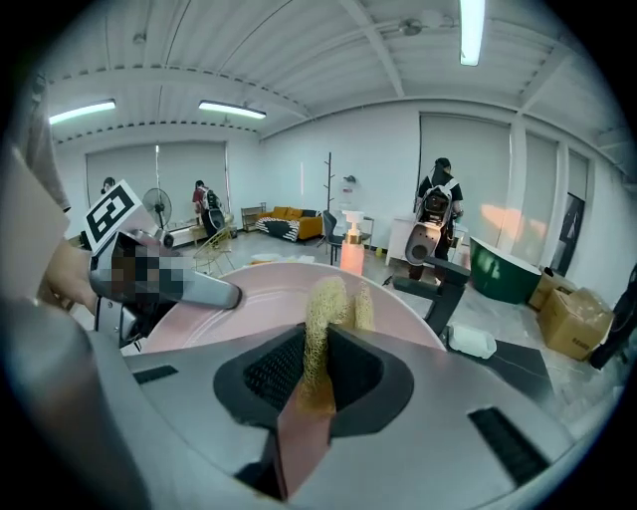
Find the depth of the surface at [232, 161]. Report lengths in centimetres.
The surface at [232, 161] sits about 340.4 cm away.
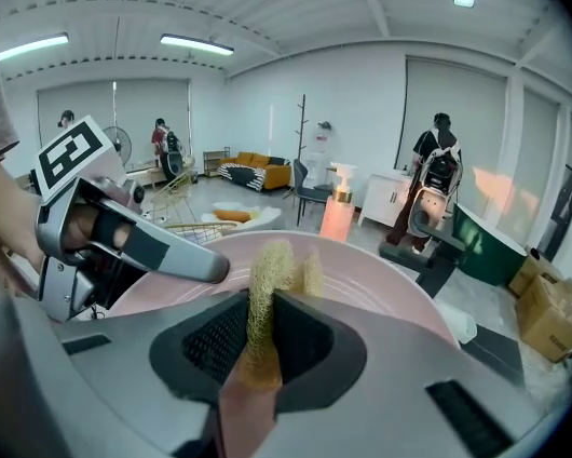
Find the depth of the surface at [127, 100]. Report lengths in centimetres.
The surface at [127, 100] sits about 184.4 cm away.
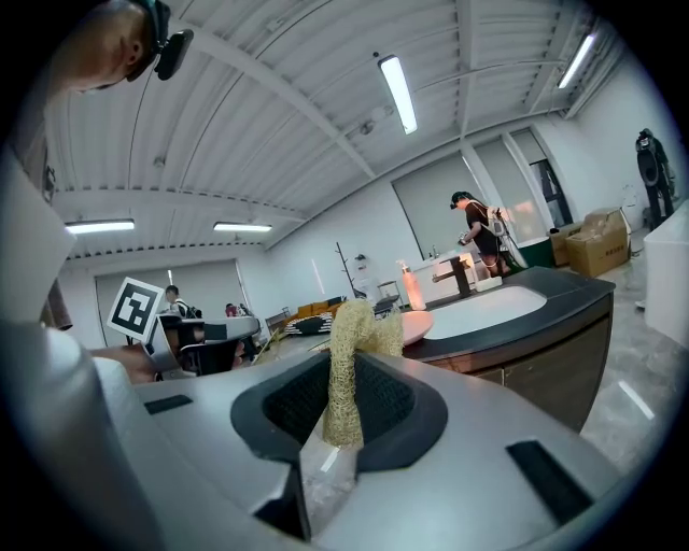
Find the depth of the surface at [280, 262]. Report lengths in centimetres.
The surface at [280, 262] sits about 459.8 cm away.
